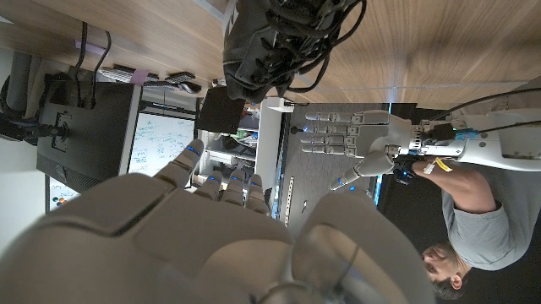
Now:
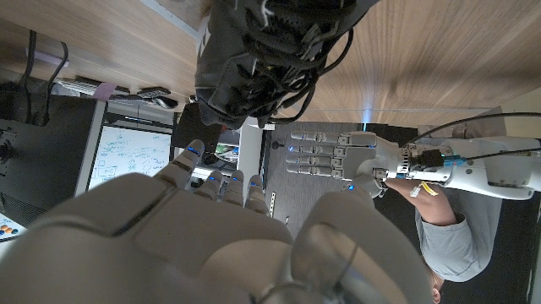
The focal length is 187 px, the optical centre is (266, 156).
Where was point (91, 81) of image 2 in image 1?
[126, 69]
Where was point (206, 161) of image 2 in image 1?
[227, 146]
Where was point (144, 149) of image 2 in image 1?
[170, 134]
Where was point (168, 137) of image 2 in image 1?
[191, 122]
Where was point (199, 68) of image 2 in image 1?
[228, 45]
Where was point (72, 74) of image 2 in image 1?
[110, 63]
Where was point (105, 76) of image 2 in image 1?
[138, 63]
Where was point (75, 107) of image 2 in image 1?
[116, 92]
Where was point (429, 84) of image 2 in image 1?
[454, 56]
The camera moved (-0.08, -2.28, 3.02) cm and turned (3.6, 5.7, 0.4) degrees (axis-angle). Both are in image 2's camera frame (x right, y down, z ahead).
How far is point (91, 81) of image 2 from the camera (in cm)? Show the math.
Same point in image 1: (126, 69)
Lens distortion: small, but non-square pixels can throw off triangulation
Depth: about 69.7 cm
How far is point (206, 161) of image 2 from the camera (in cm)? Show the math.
Same point in image 1: (227, 146)
Lens distortion: small
Corrected for the turn = (227, 146) rotated by (-3.6, -5.7, -0.4) degrees = (207, 158)
Shift in y = 158 - 161 = -3 px, too small to triangulate
Depth: about 218.0 cm
